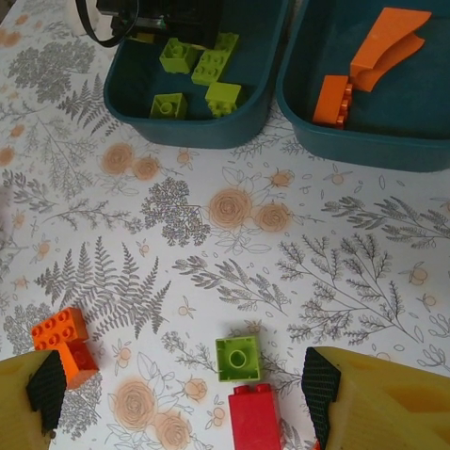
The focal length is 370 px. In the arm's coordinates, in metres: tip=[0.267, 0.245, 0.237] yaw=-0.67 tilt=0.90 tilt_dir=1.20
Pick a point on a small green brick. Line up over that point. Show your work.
Small green brick: at (238, 358)
Where the gripper would land: (282, 374)
Offset right in the picture ~ -0.030 m
Offset up in the picture ~ 0.012 m
Picture right, in the arm's axes = (cos(yaw), sin(yaw)) = (cos(-0.67), sin(-0.67)) = (0.784, -0.621)
Picture up, in the arm's axes = (-sin(yaw), cos(yaw)) = (0.621, 0.784)
Move = offset right * picture right + offset up * picture up = -0.030 * (0.784, -0.621) + 0.012 * (0.621, 0.784) = (-0.016, 0.028) m
Target = tip + move = (0.267, 0.245) + (-0.016, 0.028) = (0.251, 0.273) m
Distance to move = sqrt((-0.016)**2 + 0.028**2) = 0.032 m
Lined up before the move (within 0.02 m)? 0.032 >= 0.02, so no
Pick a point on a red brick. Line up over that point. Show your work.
Red brick: at (254, 422)
Where the gripper would land: (282, 374)
Offset right in the picture ~ -0.019 m
Offset up in the picture ~ -0.031 m
Picture right, in the arm's axes = (cos(yaw), sin(yaw)) = (cos(-0.67), sin(-0.67)) = (0.784, -0.621)
Picture up, in the arm's axes = (-sin(yaw), cos(yaw)) = (0.621, 0.784)
Move = offset right * picture right + offset up * picture up = -0.019 * (0.784, -0.621) + (-0.031) * (0.621, 0.784) = (-0.034, -0.013) m
Target = tip + move = (0.267, 0.245) + (-0.034, -0.013) = (0.233, 0.232) m
Distance to move = sqrt((-0.034)**2 + (-0.013)**2) = 0.036 m
Lined up before the move (within 0.02 m)? 0.036 >= 0.02, so no
